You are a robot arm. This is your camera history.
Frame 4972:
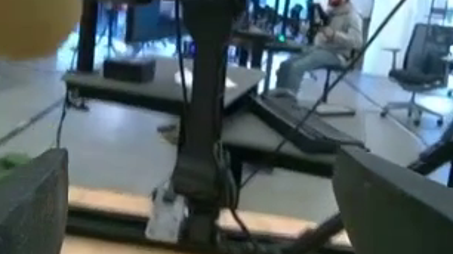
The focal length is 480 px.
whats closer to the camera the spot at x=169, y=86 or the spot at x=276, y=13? The spot at x=169, y=86.
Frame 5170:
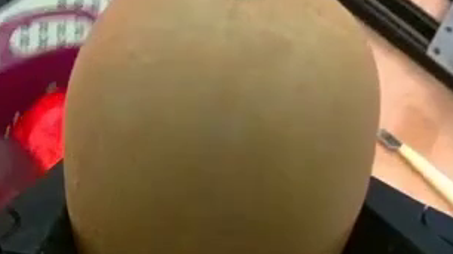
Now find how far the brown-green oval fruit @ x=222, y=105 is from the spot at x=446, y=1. 76.7 cm.
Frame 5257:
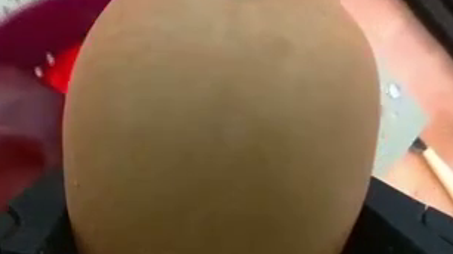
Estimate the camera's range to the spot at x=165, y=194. 6.5 cm.
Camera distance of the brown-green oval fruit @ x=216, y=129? 6.3 cm.
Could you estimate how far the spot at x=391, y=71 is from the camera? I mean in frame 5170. 62.6 cm.
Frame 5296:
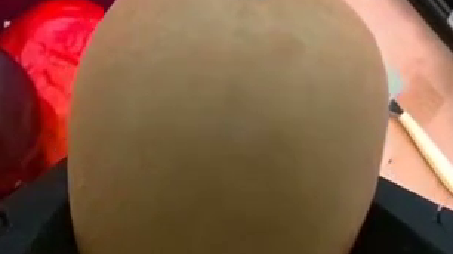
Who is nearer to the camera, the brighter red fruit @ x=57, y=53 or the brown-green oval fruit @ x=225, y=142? The brown-green oval fruit.
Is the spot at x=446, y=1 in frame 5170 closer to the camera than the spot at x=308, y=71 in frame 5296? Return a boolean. False
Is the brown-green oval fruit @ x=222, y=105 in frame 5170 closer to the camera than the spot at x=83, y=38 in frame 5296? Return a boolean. True
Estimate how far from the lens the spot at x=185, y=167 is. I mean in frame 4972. 74.5 cm.
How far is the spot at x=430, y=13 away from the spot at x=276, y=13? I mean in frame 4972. 166.4 cm.
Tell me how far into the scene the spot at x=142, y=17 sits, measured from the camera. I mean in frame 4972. 113.0 cm.
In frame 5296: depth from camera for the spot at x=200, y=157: 6.8 cm.
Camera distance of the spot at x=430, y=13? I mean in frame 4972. 550.4 cm.
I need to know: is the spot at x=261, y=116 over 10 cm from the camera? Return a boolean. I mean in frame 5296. False
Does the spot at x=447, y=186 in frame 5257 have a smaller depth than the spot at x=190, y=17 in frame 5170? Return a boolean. False
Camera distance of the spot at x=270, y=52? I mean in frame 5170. 6.6 cm.
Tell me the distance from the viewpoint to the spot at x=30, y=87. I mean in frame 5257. 12.4 cm.
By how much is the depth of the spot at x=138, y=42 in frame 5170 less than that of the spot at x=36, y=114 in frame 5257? 5.5 cm.
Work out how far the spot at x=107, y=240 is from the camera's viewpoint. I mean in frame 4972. 75.7 cm.
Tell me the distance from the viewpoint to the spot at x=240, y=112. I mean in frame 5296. 6.7 cm.
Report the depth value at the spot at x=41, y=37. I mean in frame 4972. 18.1 cm.
